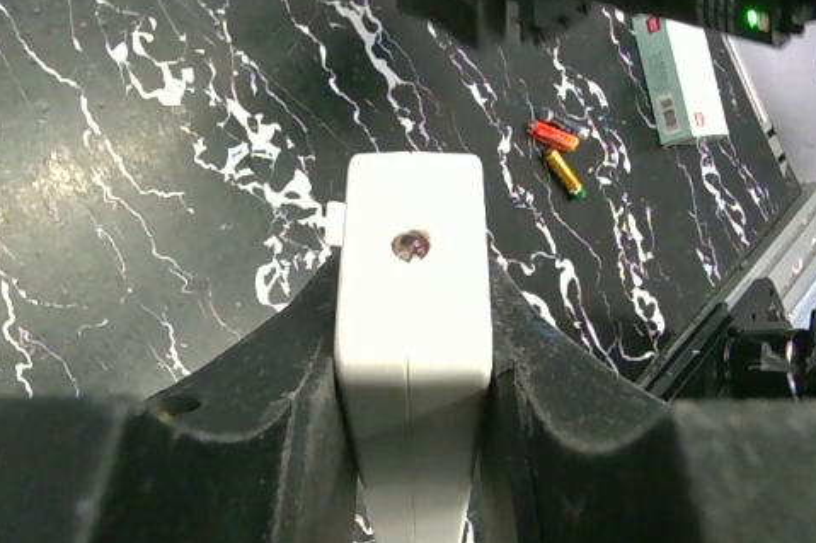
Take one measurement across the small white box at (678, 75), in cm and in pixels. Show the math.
Physical size ≈ 6.1 cm
Edge pixels: (646, 83), (715, 68)
Size in the image = √((715 - 646)² + (83 - 68)²) = 71 px
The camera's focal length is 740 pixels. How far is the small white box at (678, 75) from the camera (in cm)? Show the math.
Depth = focal length × physical size / size in the image = 740 × 6.1 / 71 = 63.6 cm
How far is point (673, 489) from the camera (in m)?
0.040
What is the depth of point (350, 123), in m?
0.429
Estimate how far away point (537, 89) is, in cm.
53.4
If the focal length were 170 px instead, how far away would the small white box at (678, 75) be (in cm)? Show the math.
Depth = focal length × physical size / size in the image = 170 × 6.1 / 71 = 14.6 cm
